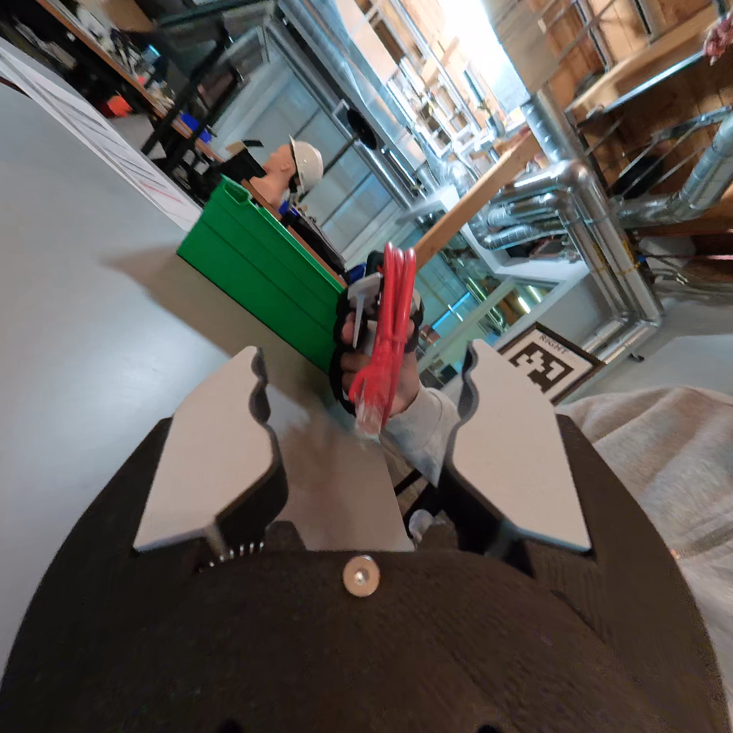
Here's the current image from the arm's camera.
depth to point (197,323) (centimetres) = 27
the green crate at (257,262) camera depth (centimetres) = 37
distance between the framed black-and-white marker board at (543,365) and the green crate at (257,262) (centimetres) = 91
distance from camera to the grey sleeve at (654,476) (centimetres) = 31
